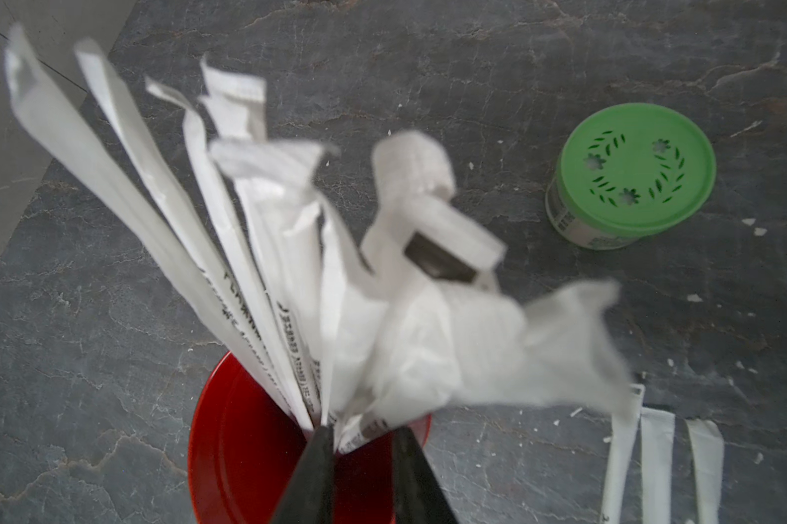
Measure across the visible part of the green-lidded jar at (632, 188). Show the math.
Physical span ≈ 6.8 cm
Opposite edges: (602, 110), (650, 235)
Span in the image = sqrt((650 - 602)^2 + (235 - 110)^2) = 134 px
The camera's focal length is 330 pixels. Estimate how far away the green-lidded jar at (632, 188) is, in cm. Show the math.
Distance from the camera = focal length * physical span / span in the image = 330 * 6.8 / 134 = 16.7 cm
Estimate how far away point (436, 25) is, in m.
0.287
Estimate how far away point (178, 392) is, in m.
0.281
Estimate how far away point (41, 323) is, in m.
0.346
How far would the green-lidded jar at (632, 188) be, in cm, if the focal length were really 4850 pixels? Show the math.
Distance from the camera = focal length * physical span / span in the image = 4850 * 6.8 / 134 = 246.1 cm
